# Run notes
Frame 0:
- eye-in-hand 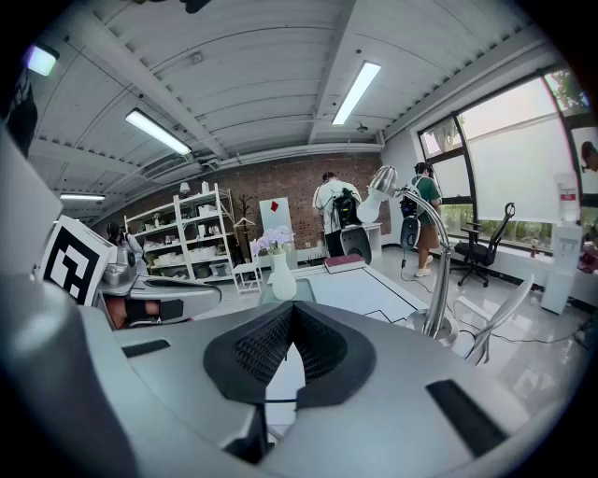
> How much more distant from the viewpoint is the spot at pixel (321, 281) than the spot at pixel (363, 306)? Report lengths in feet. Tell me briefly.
Roughly 0.8 ft farther from the camera.
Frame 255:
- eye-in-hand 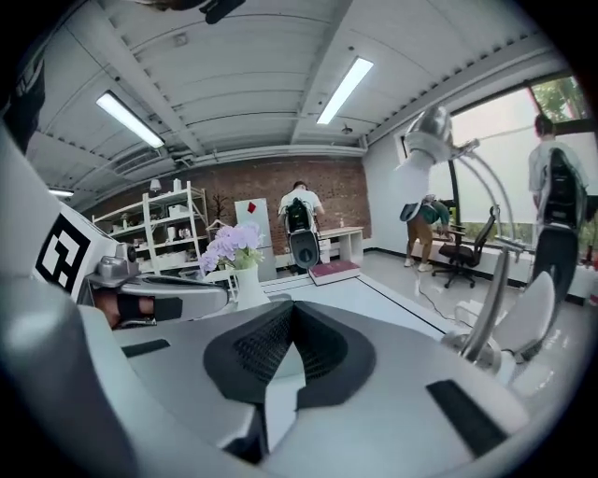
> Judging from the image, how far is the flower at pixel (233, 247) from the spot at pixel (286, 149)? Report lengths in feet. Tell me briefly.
~9.0 ft
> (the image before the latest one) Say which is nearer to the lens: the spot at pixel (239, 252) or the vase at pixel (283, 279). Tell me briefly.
The nearer one is the vase at pixel (283, 279).
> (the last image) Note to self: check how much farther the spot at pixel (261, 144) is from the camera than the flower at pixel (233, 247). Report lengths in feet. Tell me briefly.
8.0 ft.
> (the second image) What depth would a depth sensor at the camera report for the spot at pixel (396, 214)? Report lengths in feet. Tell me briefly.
That's 8.5 ft.
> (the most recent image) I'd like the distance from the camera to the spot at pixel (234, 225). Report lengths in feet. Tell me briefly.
The depth is 8.9 ft.
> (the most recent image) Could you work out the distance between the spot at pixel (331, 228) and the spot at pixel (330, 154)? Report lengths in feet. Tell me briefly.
Around 5.6 ft.
